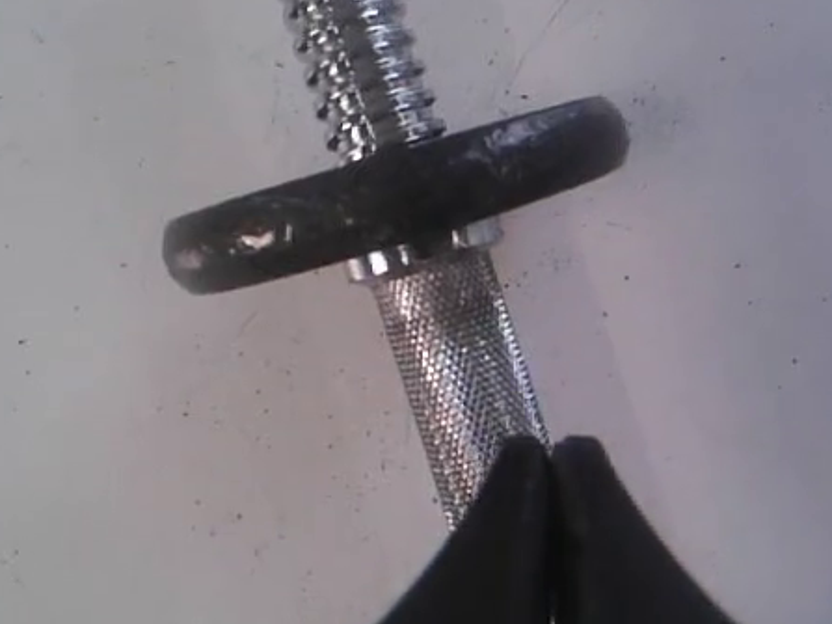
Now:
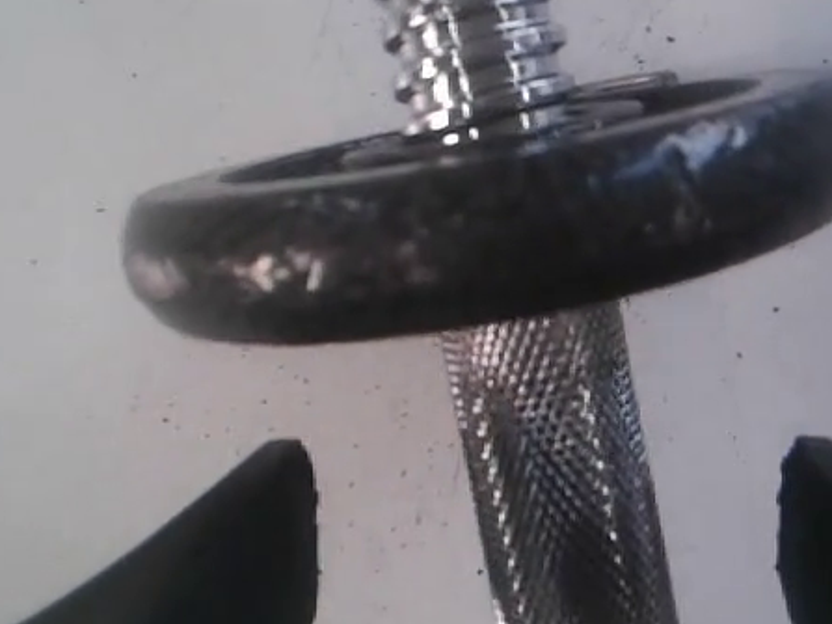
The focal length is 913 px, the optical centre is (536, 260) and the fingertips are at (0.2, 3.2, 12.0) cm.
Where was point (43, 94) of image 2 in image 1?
[74, 183]
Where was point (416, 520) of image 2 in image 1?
[381, 467]
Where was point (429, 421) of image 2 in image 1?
[382, 391]
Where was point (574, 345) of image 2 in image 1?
[460, 286]
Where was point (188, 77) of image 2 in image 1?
[179, 160]
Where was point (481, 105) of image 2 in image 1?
[382, 142]
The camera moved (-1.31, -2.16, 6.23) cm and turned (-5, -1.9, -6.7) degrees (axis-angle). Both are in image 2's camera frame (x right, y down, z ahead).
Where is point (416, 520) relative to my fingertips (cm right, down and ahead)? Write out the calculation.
In image 1: (381, 467)
Lens distortion: small
Without the rotation = (381, 467) rotated by (5, 1.9, 6.7) degrees = (396, 367)
Shift in y = 367 − 520 = -153 px
Pixels from centre = 367 − 260 = 107 px
Depth = (focal length × move down − pixels from centre × move ahead) / shift = (913 × (-2.16) − 107 × 6.23) / (-153) = (-1972.08 − 666.61) / (-153) = -2638.69 / (-153) = 17.2 cm
Right of the camera = (x − centre x) × depth / focal length = (416 − 536) × 17.2 / 913 = -2.3 cm
Down from the camera = (y − centre y) × depth / focal length = (520 − 260) × 17.2 / 913 = 4.9 cm
From the fingertips = (right, down, depth) − fingertips = (-2.3, 4.9, 17.2) − (0.2, 3.2, 12.0) = (-2.5, 1.7, 5.2) cm
Between the fingers? no
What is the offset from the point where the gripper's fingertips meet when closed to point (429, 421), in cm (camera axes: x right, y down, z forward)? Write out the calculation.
In image 1: (382, 391)
Lens distortion: small
Without the rotation = (382, 391) rotated by (5, 1.9, 6.7) degrees = (405, 293)
Shift in y = 293 − 421 = -128 px
Pixels from centre = 293 − 260 = 33 px
Depth = (focal length × move down − pixels from centre × move ahead) / shift = (913 × (-2.16) − 33 × 6.23) / (-128) = (-1972.08 − 205.59) / (-128) = -2177.67 / (-128) = 17.0 cm
Right of the camera = (x − centre x) × depth / focal length = (429 − 536) × 17.0 / 913 = -2.0 cm
Down from the camera = (y − centre y) × depth / focal length = (421 − 260) × 17.0 / 913 = 3.0 cm
From the fingertips = (right, down, depth) − fingertips = (-2.0, 3.0, 17.0) − (0.2, 3.2, 12.0) = (-2.2, -0.2, 5.0) cm
Between the fingers? no
